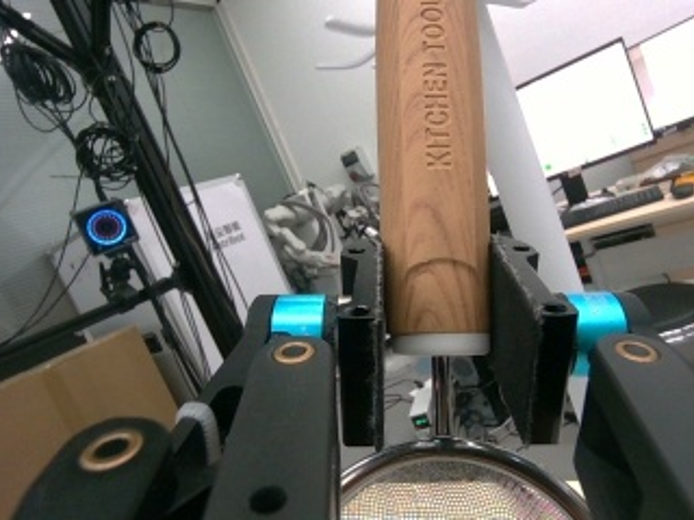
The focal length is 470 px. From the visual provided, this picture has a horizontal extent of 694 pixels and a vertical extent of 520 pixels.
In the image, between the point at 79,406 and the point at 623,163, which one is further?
the point at 623,163

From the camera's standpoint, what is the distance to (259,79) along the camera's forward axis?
11.404 ft

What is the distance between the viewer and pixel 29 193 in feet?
8.602

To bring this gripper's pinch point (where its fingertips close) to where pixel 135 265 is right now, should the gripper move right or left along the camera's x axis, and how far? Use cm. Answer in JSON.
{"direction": "left", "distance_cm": 62.3}

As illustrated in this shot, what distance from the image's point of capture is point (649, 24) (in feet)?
6.504

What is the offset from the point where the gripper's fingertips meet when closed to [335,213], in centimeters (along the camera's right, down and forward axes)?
(-9.1, -32.0, 307.8)

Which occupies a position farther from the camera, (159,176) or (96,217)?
(159,176)

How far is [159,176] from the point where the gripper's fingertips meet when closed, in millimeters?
1535

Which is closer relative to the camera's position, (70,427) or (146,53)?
(146,53)

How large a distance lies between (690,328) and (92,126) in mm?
1643

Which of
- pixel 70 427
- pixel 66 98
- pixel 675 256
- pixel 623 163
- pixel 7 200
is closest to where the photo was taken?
pixel 66 98

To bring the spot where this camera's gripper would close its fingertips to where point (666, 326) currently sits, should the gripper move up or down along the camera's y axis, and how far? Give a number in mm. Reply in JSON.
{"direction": "down", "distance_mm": 152}

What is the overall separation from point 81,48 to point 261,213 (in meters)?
1.871

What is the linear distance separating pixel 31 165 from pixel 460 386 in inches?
98.16

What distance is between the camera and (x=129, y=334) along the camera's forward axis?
2.107 metres

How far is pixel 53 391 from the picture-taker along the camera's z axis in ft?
5.989

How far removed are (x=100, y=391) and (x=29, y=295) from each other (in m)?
0.966

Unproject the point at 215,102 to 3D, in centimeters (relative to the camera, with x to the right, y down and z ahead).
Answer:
(-87.5, -106.1, 325.2)

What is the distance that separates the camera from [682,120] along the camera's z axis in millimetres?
1448

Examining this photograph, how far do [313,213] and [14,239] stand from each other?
1.589m

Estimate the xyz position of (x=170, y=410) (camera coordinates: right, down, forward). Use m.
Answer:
(-0.759, 0.653, 2.106)

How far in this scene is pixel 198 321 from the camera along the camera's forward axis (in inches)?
66.32

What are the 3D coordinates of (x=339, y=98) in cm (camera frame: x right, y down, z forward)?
(-4.5, -110.4, 323.1)

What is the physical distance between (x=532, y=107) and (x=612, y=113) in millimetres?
266

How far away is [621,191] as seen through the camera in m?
1.629

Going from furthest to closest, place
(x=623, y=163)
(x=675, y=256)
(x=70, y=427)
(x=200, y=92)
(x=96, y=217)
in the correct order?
(x=200, y=92) → (x=623, y=163) → (x=70, y=427) → (x=675, y=256) → (x=96, y=217)

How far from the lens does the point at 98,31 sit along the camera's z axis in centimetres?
138.4
